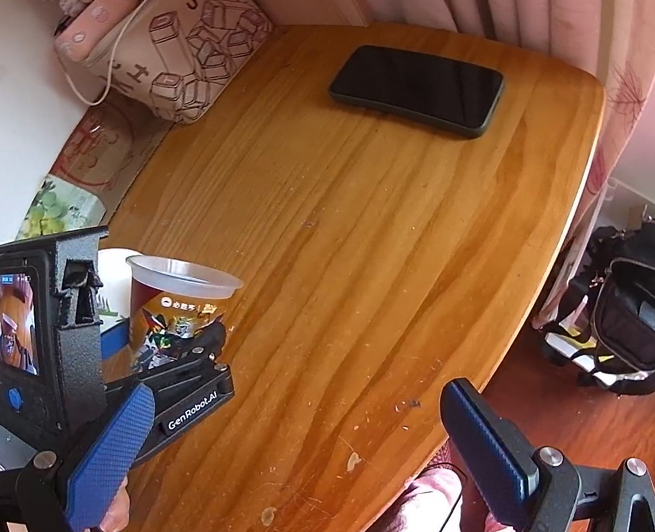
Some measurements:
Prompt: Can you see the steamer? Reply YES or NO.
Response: NO

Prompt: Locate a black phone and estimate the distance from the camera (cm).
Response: (418, 90), 25.8 centimetres

